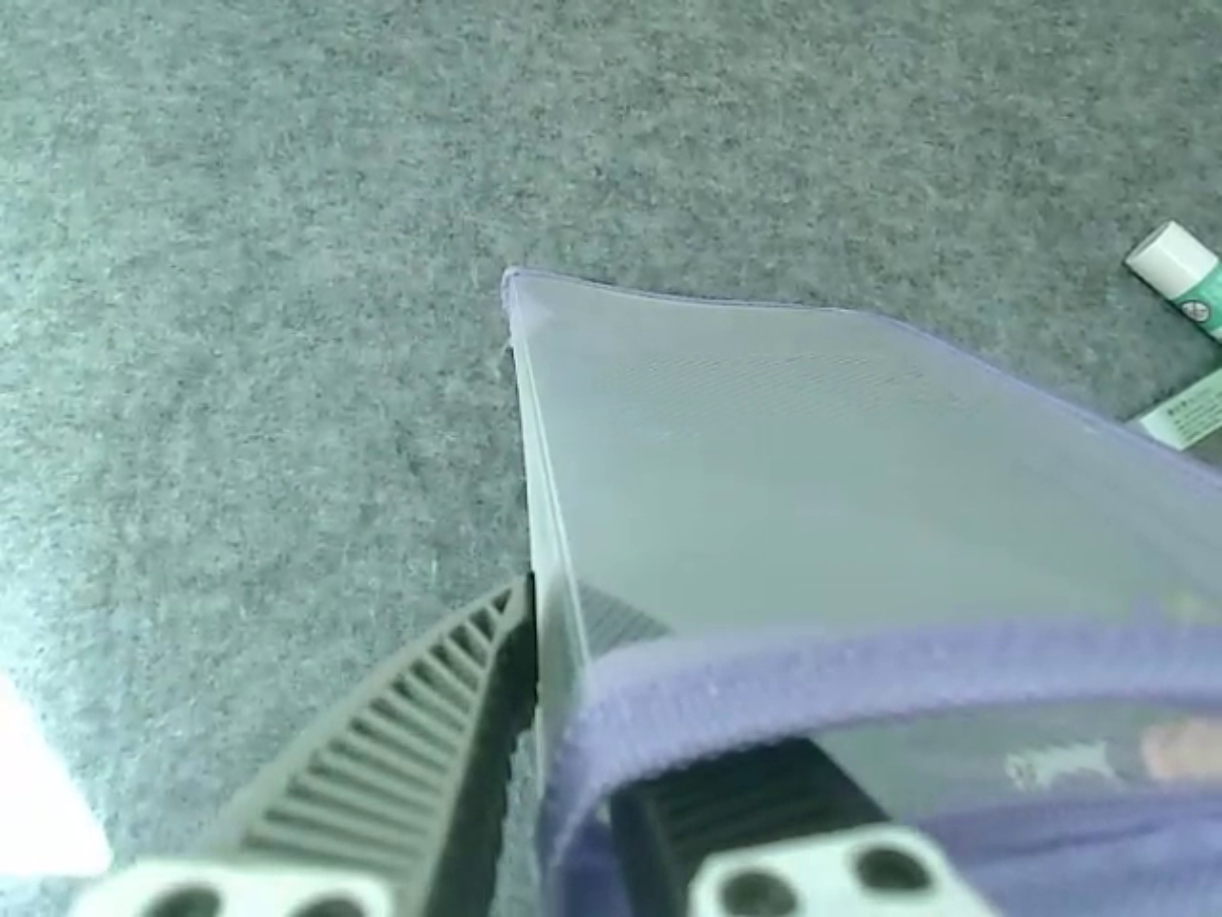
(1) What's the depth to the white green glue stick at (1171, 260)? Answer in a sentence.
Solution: That's 307 mm.
